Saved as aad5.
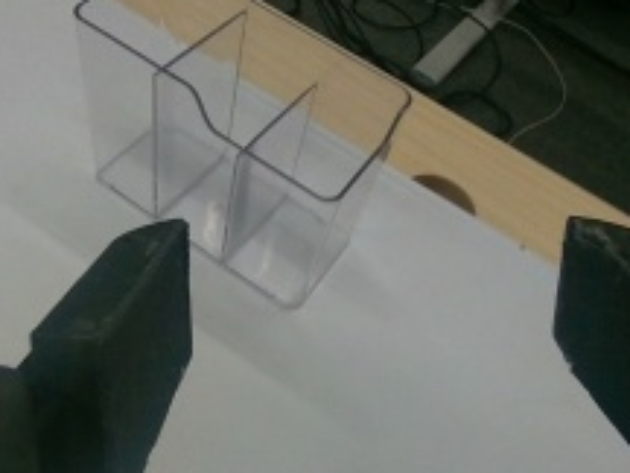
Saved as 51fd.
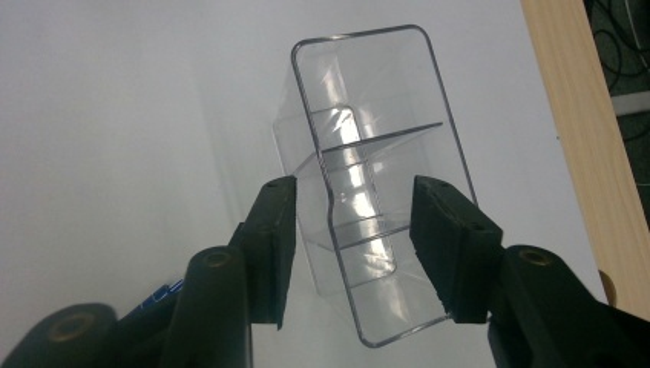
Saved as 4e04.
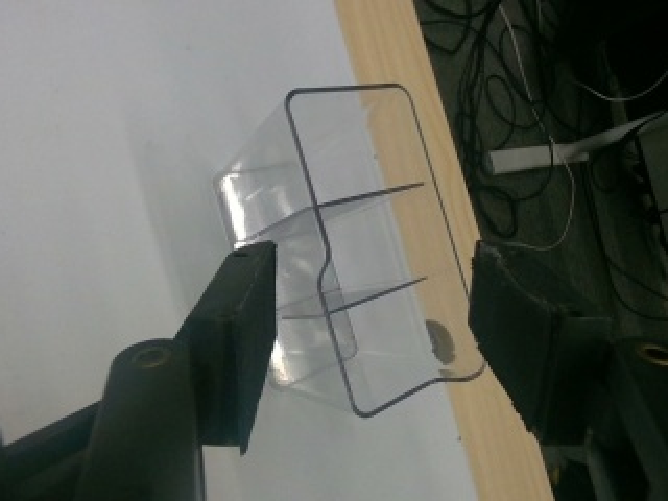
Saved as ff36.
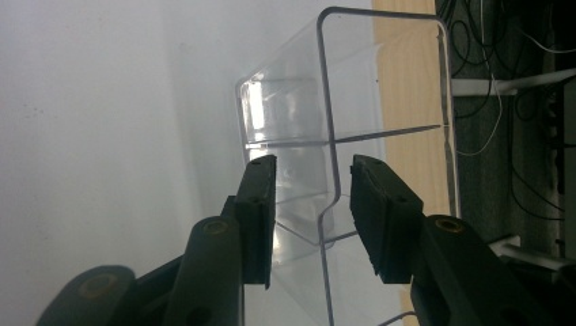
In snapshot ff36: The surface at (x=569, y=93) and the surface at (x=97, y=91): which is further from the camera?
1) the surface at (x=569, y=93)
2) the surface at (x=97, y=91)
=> 1
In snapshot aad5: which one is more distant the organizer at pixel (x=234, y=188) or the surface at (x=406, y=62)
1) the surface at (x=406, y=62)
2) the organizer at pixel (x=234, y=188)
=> 1
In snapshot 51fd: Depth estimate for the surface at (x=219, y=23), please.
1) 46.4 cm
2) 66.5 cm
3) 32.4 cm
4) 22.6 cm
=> 4
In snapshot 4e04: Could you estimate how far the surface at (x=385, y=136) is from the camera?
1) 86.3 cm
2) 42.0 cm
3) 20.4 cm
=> 3
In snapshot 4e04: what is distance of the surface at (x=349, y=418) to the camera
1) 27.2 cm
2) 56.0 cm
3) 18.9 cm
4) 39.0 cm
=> 1
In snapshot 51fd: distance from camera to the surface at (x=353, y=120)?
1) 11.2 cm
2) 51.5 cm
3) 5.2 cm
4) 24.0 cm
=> 4
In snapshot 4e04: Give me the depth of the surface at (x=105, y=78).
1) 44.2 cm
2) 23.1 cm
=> 2
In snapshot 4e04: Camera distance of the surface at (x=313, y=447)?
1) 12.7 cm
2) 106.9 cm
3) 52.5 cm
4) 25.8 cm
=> 4
